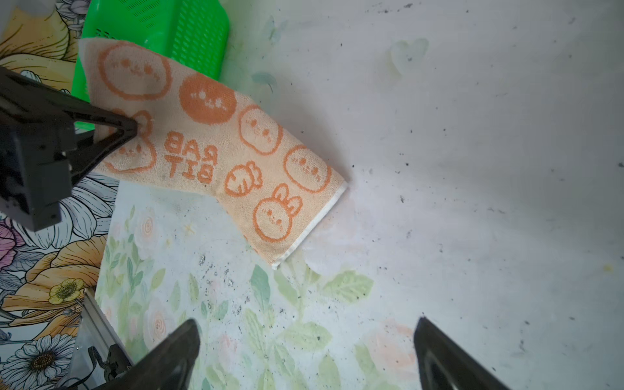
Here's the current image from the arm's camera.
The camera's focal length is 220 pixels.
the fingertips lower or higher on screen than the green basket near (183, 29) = lower
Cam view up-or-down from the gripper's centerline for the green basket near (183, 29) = up
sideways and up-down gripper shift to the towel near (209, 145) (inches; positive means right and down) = [-4.0, -1.4]
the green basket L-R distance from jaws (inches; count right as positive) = -6.0
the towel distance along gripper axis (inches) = 6.9
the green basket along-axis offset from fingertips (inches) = 11.1
